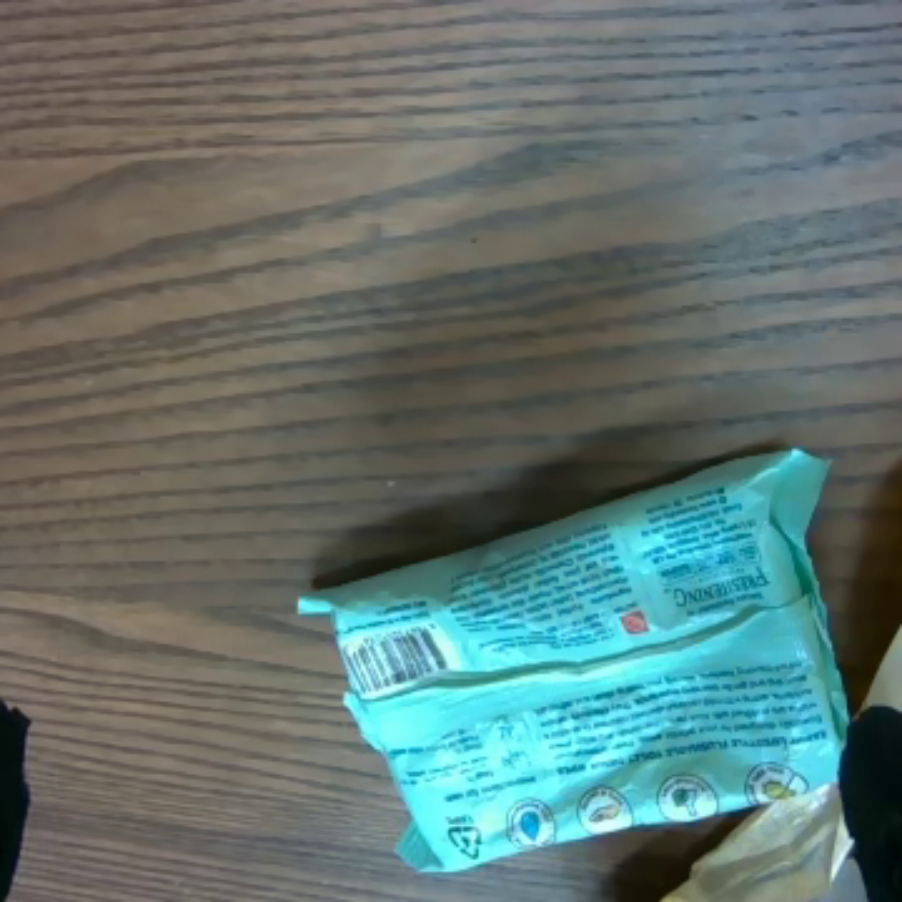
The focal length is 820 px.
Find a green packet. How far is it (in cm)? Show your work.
Position in the image: (597, 692)
Endpoints: (379, 749), (823, 608)
Size in the image = √((823 - 379)² + (749 - 608)²) = 466 px
True size ≈ 10.8 cm
Distance = focal length · true size / size in the image = 820 · 10.8 / 466 = 19.0 cm
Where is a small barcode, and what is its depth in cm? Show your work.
Position in the image: (392, 660)
Endpoints: (350, 670), (440, 648)
Size in the image = √((440 - 350)² + (670 - 648)²) = 93 px
True size ≈ 2.3 cm
Distance = focal length · true size / size in the image = 820 · 2.3 / 93 = 20.3 cm
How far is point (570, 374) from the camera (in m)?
0.192
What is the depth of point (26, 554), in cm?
23.4
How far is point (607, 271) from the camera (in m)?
0.184
